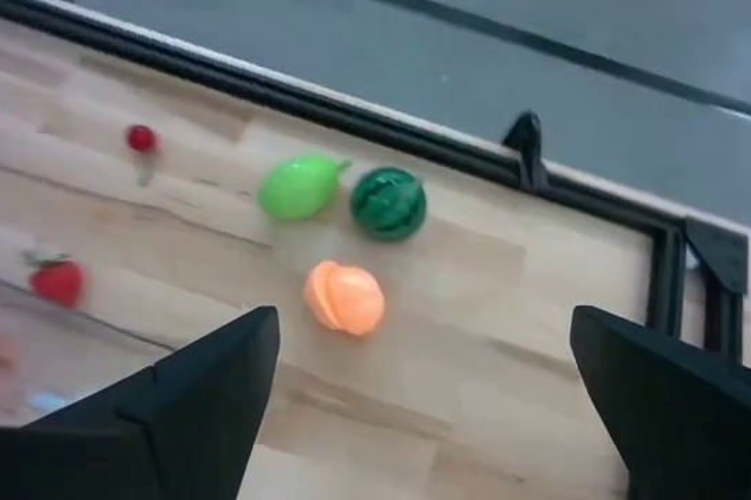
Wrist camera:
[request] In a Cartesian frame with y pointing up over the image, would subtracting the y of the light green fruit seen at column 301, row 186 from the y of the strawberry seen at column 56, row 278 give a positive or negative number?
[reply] negative
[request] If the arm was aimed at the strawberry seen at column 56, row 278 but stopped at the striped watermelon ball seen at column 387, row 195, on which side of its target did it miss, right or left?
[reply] right
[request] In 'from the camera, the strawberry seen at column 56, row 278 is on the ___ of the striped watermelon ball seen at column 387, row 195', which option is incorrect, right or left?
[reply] right
